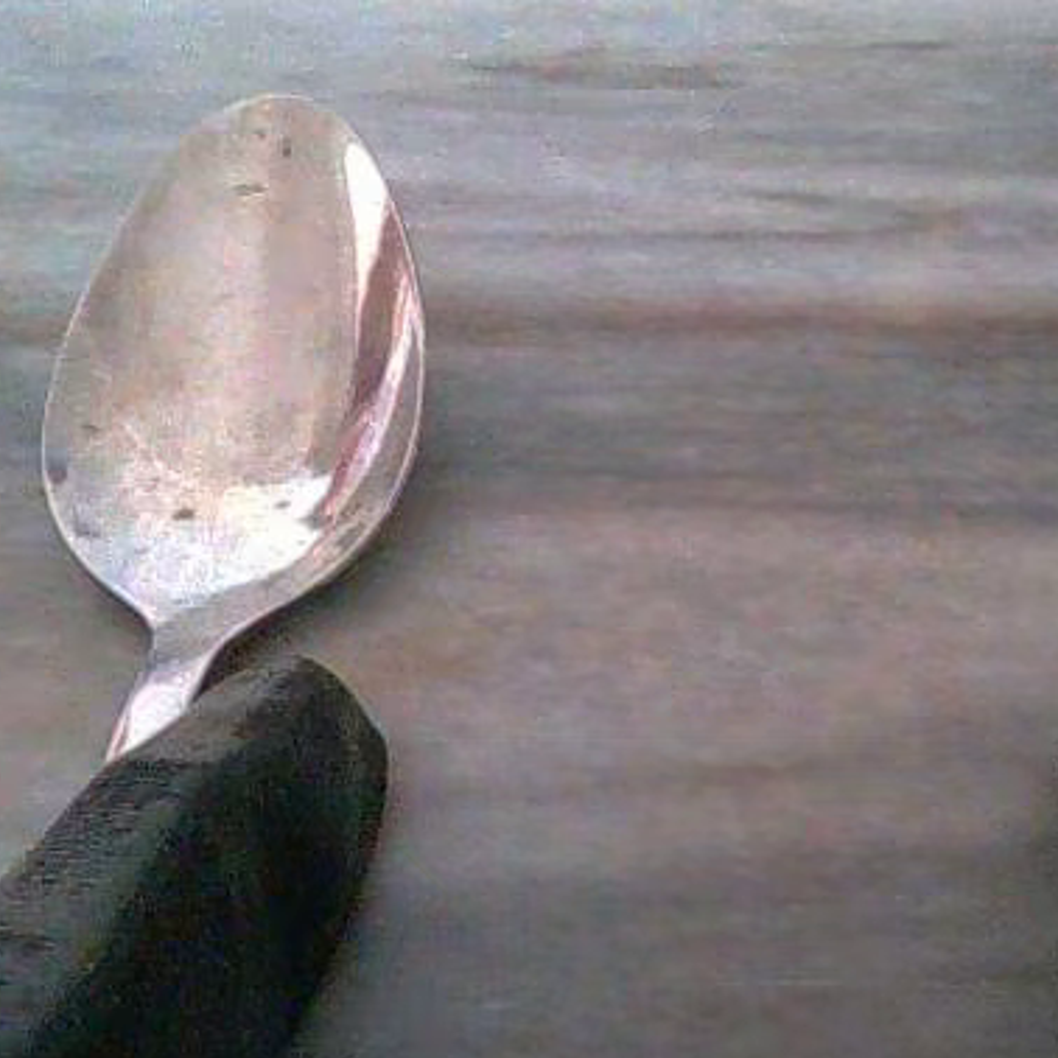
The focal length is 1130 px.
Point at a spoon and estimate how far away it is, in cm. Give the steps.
Position in the image: (233, 362)
Edges: (43, 426), (418, 426)
Span in pixels = 418 − 43 = 375 px
Physical span ≈ 4.0 cm
Depth = focal length × physical span ÷ span in pixels = 1130 × 4.0 ÷ 375 = 12.1 cm
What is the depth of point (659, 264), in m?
0.144
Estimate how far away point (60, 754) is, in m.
0.098
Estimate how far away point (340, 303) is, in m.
0.120
